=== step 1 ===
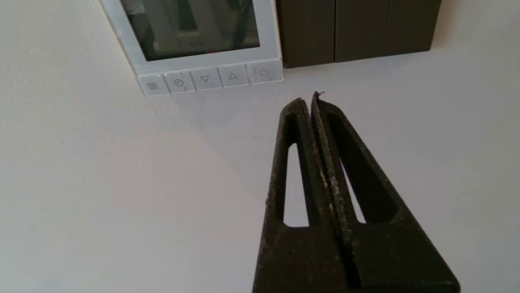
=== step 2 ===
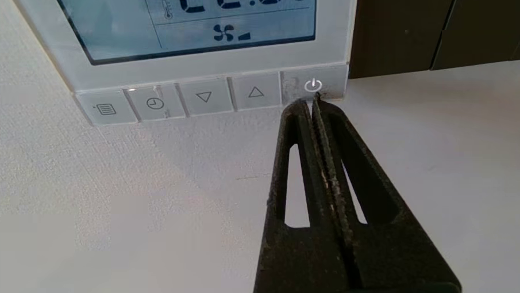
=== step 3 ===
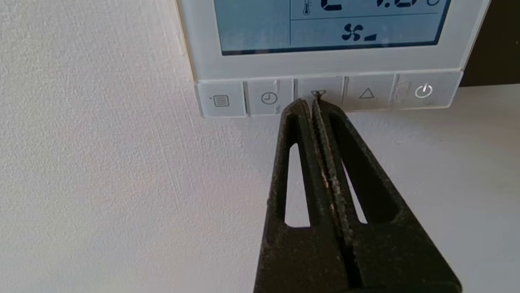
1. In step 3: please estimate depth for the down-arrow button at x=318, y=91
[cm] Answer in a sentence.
The picture puts the down-arrow button at x=318, y=91 at a depth of 11.8cm.
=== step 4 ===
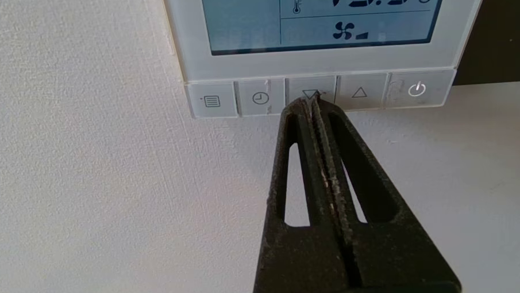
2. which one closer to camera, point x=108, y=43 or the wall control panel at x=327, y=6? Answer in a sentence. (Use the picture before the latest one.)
When point x=108, y=43 and the wall control panel at x=327, y=6 are compared by distance to the camera, the closer is the wall control panel at x=327, y=6.
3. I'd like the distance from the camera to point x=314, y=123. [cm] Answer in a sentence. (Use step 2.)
From where the picture was taken, point x=314, y=123 is about 11.5cm away.
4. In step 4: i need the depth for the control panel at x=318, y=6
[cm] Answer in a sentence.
The distance between the lens and the control panel at x=318, y=6 is 9.8cm.
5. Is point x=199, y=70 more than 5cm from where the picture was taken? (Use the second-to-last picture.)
Yes
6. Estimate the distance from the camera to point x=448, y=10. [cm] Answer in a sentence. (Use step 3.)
The camera sees point x=448, y=10 at a depth of 10.1cm.
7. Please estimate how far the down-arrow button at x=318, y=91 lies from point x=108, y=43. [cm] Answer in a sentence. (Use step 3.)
A string stretched from the down-arrow button at x=318, y=91 to point x=108, y=43 would measure 7.5cm.
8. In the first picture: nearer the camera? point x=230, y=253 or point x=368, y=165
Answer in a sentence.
Between point x=230, y=253 and point x=368, y=165, the one more in the foreground is point x=368, y=165.
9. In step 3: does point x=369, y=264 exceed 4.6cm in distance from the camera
Yes
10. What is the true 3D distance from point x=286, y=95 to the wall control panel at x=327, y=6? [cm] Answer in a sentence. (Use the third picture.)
The straight-line distance between point x=286, y=95 and the wall control panel at x=327, y=6 is 3.1cm.
